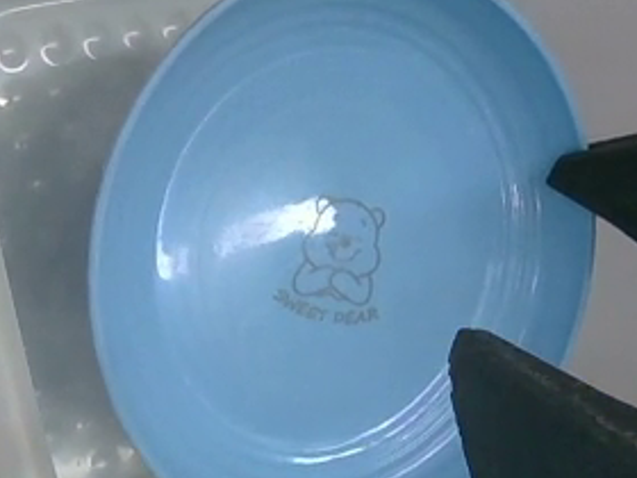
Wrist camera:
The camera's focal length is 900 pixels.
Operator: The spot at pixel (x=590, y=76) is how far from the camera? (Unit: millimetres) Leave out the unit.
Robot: 425
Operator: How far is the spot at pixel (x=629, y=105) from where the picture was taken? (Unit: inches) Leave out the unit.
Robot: 16.5
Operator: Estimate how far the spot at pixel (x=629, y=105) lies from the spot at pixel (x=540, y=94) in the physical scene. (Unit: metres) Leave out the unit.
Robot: 0.109
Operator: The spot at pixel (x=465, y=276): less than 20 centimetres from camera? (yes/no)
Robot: no
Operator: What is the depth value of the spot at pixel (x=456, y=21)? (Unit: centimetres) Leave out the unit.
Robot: 30.7
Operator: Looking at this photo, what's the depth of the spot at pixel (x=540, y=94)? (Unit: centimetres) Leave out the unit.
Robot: 32.7
